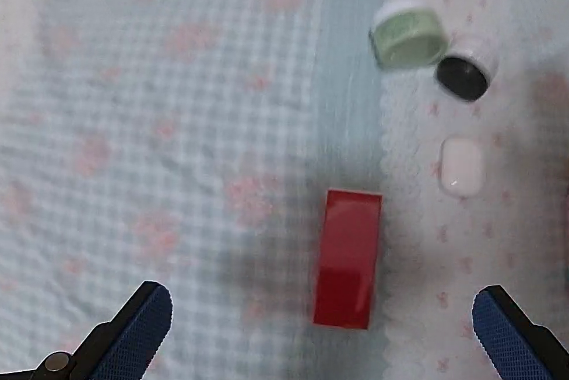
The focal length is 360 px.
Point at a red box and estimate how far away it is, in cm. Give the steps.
Pixel: (347, 258)
Edges: (340, 327), (355, 191)
Size in pixels = √((355 - 340)² + (327 - 191)²) = 137 px
Actual size ≈ 10.9 cm
Distance from the camera = focal length · actual size / size in pixels = 360 · 10.9 / 137 = 28.6 cm
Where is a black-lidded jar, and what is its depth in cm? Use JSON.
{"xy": [465, 74], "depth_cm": 33.2}
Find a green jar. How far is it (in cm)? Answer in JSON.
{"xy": [408, 39], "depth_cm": 31.1}
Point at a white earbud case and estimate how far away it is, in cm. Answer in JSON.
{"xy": [461, 173], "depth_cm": 34.5}
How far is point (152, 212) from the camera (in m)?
0.296
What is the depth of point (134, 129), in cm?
30.9
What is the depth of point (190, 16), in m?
0.344
